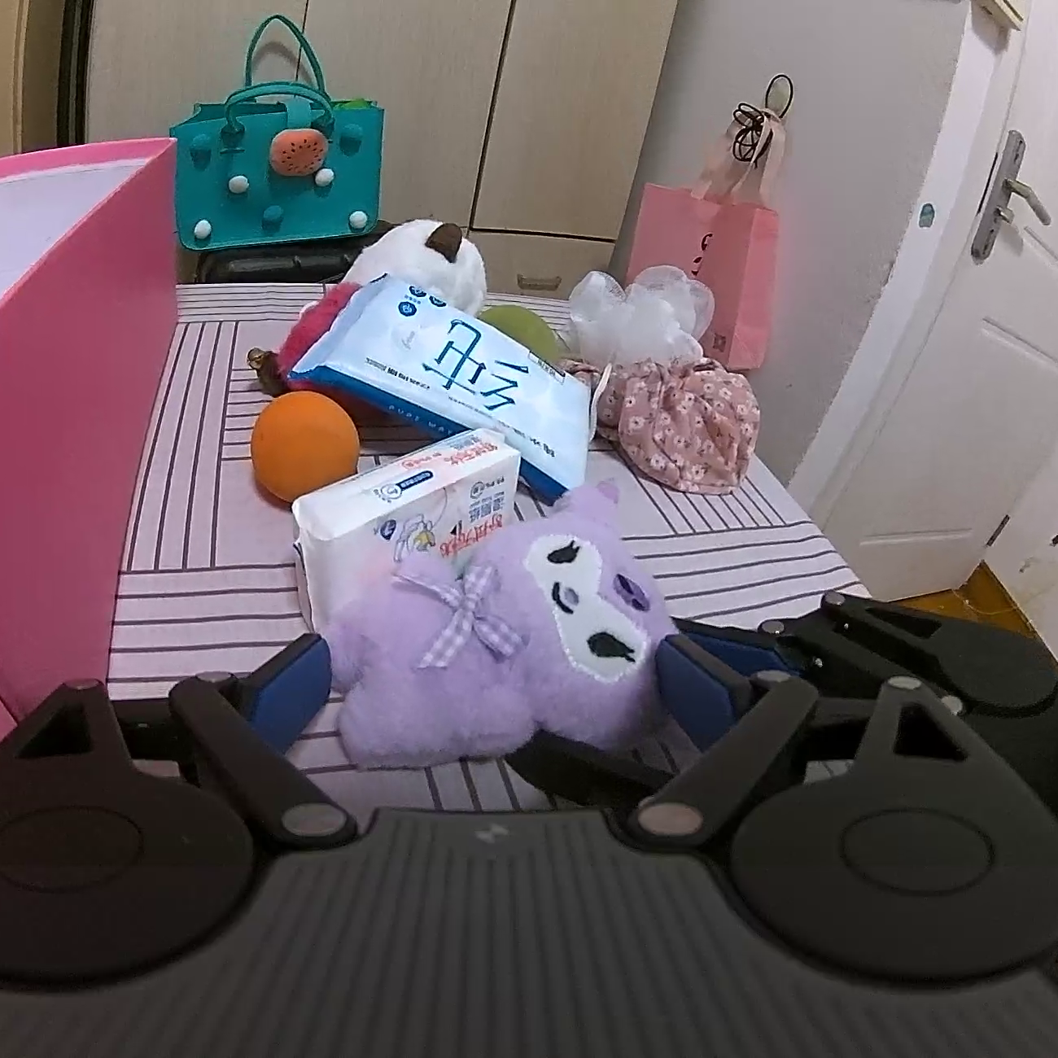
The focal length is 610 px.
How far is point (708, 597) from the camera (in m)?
0.224
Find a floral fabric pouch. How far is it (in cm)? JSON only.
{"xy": [686, 416], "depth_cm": 27.2}
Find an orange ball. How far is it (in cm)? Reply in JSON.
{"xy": [305, 448], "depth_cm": 20.3}
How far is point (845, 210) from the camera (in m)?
0.686
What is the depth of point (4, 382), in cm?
9.7
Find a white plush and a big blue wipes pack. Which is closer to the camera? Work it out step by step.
White plush: pixel (426, 261), depth ≈ 28.3 cm
Big blue wipes pack: pixel (458, 375), depth ≈ 24.7 cm
Compare the depths: 24.7 < 28.3
Closer to the camera: big blue wipes pack
